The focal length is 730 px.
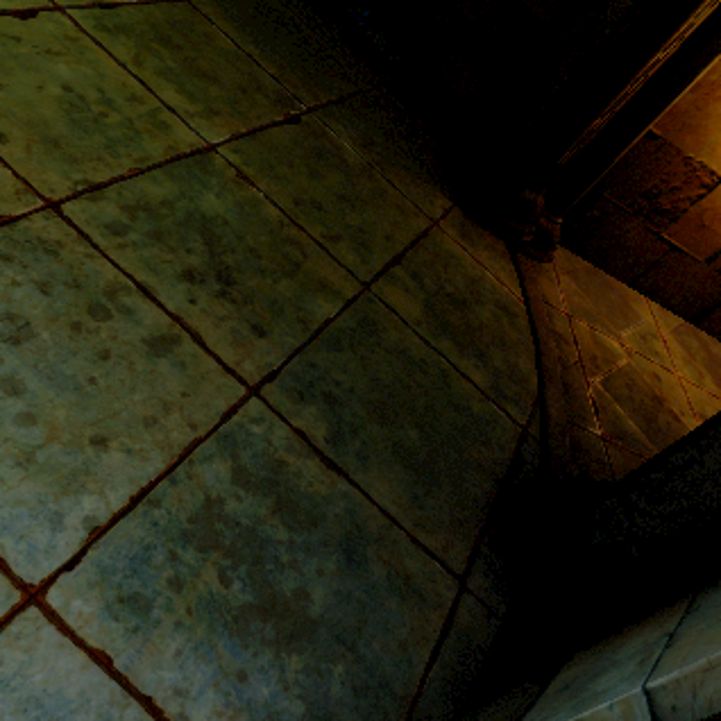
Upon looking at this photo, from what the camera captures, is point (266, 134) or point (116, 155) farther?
point (266, 134)

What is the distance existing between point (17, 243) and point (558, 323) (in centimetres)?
348

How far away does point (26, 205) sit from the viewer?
2.86 meters

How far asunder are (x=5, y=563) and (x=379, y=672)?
1.22 meters

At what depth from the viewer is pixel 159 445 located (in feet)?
8.36

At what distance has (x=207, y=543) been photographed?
243 cm

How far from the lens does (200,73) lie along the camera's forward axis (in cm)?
421

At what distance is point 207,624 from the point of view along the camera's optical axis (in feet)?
7.46

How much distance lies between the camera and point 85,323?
2.68 metres

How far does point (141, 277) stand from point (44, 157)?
70 centimetres

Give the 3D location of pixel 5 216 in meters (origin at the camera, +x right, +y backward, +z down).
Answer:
(-1.35, -2.77, -0.56)

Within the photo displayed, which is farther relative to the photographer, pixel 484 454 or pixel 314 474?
pixel 484 454

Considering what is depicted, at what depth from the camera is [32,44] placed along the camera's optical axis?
349 cm

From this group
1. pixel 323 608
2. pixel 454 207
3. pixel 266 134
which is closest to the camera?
pixel 323 608

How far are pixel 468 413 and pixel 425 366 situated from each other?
0.32m

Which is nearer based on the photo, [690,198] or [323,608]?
[323,608]

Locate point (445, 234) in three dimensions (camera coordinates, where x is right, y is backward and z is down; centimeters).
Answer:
(56, -469, -84)

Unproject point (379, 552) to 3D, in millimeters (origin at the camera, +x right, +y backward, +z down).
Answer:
(77, -2806, 711)

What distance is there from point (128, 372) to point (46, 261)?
549 mm

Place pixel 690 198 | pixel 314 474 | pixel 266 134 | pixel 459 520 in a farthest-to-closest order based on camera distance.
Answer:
pixel 690 198, pixel 266 134, pixel 459 520, pixel 314 474

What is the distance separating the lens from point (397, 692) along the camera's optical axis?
250 centimetres

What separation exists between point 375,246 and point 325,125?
1.10 meters

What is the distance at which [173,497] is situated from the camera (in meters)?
2.46
